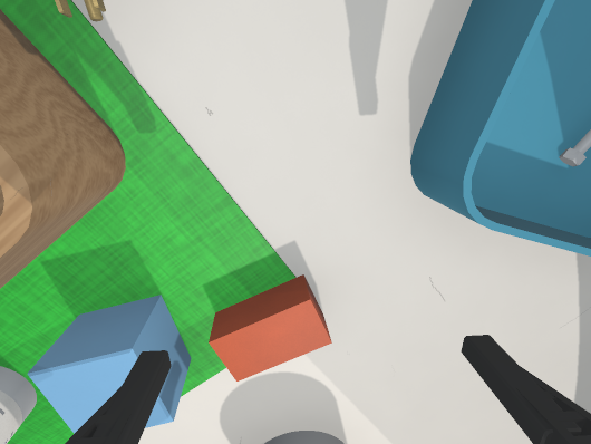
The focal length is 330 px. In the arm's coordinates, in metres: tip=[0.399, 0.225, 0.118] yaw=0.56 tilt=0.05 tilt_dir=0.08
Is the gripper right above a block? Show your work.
Block: pixel (269, 329)
Spot straight below the gripper: (292, 244)
Error right in the image ≈ -0.017 m
Error up in the image ≈ -0.037 m
Image right, in the arm's axes = (cos(yaw), sin(yaw)) = (cos(0.56), sin(0.56)) = (0.847, 0.531)
Image up, in the arm's axes = (-sin(yaw), cos(yaw)) = (-0.531, 0.847)
Move = error right · image right + error up · image up = -0.017 · (0.847, 0.531) + (-0.037) · (-0.531, 0.847) = (0.005, -0.040) m
New position = tip + move = (0.399, 0.225) + (0.005, -0.040) = (0.404, 0.185) m
Distance to move = √(0.005² + (-0.040)²) = 0.040 m
Lined up (within 0.02 m)? 0.040 ≥ 0.02, so no
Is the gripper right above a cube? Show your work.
Cube: pixel (109, 359)
Spot straight below the gripper: (292, 244)
Error right in the image ≈ -0.090 m
Error up in the image ≈ -0.031 m
Image right, in the arm's axes = (cos(yaw), sin(yaw)) = (cos(0.56), sin(0.56)) = (0.847, 0.531)
Image up, in the arm's axes = (-sin(yaw), cos(yaw)) = (-0.531, 0.847)
Move = error right · image right + error up · image up = -0.090 · (0.847, 0.531) + (-0.031) · (-0.531, 0.847) = (-0.060, -0.074) m
New position = tip + move = (0.399, 0.225) + (-0.060, -0.074) = (0.339, 0.151) m
Distance to move = √((-0.060)² + (-0.074)²) = 0.095 m
Lined up (within 0.02 m)? 0.095 ≥ 0.02, so no
